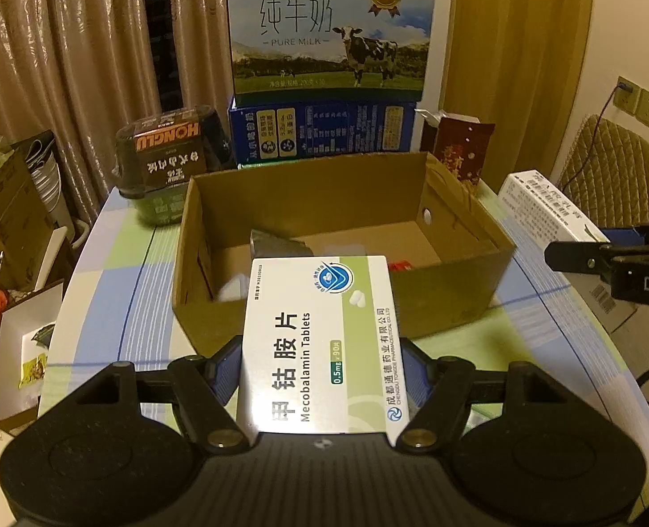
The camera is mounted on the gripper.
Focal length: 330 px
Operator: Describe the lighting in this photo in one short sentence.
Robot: The scene is lit evenly enough to see clearly, with a slightly dim, warm indoor look.
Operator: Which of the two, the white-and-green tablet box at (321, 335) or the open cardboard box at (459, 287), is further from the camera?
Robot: The open cardboard box
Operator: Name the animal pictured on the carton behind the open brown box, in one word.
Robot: Cow
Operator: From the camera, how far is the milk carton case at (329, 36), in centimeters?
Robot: 35.4 cm
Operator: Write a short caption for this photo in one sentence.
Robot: A gripper holds a box of mecobalamin tablets in front of an open cardboard box on a checked tablecloth.
